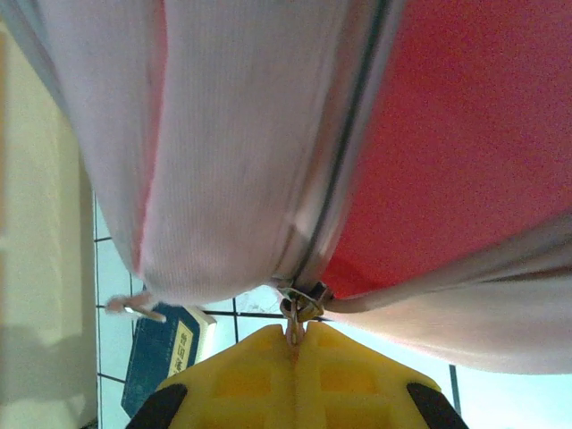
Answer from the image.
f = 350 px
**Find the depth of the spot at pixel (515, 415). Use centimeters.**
20.4

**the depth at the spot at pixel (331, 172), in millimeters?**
84

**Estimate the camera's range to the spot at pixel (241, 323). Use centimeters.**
34.3

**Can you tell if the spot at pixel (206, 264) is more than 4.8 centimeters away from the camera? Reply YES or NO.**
YES.

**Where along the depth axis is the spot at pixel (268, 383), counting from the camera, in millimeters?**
67

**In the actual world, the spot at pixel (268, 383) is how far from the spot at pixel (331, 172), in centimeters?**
4.8

